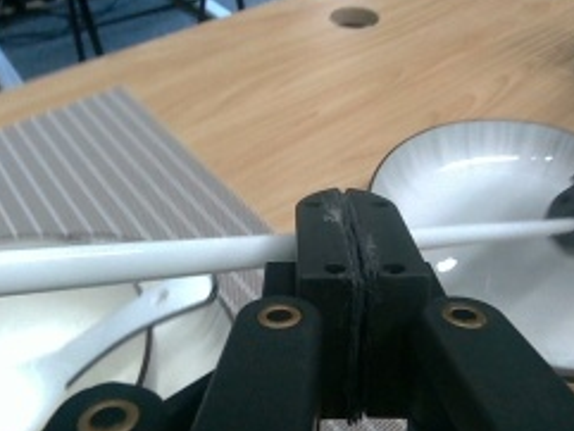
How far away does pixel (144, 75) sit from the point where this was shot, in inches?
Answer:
17.9
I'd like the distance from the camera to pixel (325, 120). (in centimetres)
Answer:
40.3
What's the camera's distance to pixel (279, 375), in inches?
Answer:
2.4
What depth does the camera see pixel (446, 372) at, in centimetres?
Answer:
6.4
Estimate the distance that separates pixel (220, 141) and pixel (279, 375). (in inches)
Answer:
13.3
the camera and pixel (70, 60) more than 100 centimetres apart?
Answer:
Yes
